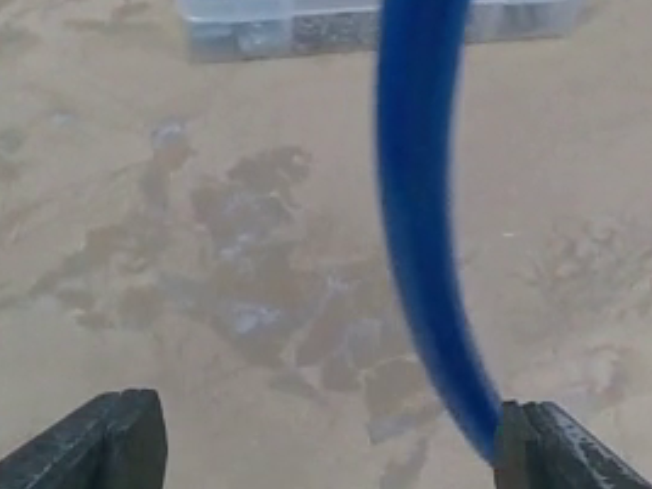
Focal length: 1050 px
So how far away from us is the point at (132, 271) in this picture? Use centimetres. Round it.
about 44 centimetres
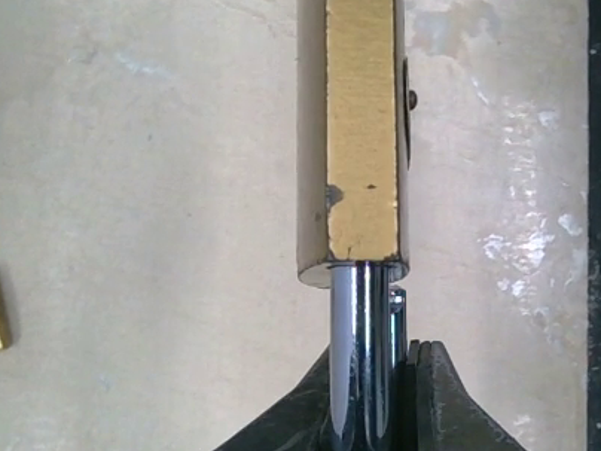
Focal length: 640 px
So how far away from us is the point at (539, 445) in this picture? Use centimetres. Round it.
about 31 centimetres
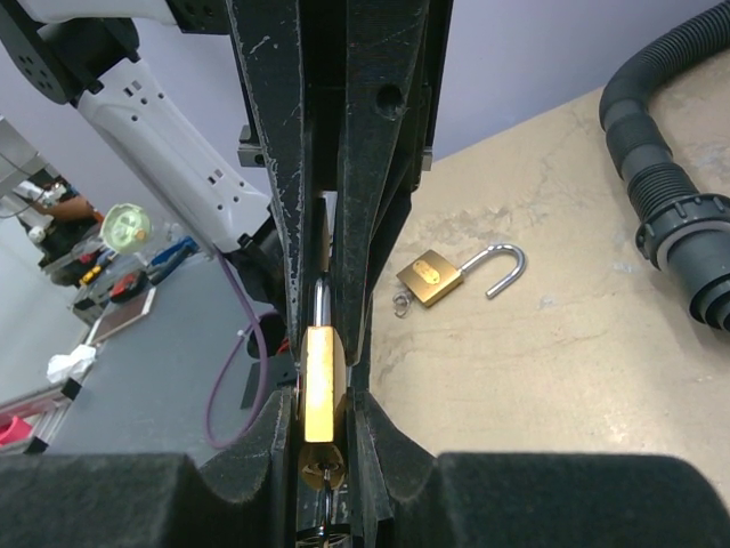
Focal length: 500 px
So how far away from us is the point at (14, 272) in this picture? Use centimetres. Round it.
about 215 centimetres
